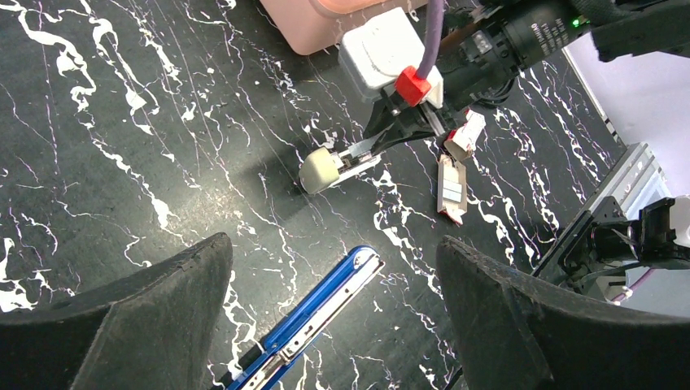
Depth comparison of point 379,270 and point 304,375: the farther is point 379,270.
Looking through the camera, point 478,240 is about 18.8 inches away.
The camera depth at point 512,334 is 3.3 inches.
The camera sees point 637,26 at a depth of 7.9 inches.
Seen from the camera, point 37,249 lies at a depth of 11.0 inches.
The camera is separated from point 414,51 by 8.4 inches.
The distance from point 414,51 to point 478,240 is 13.1 inches.
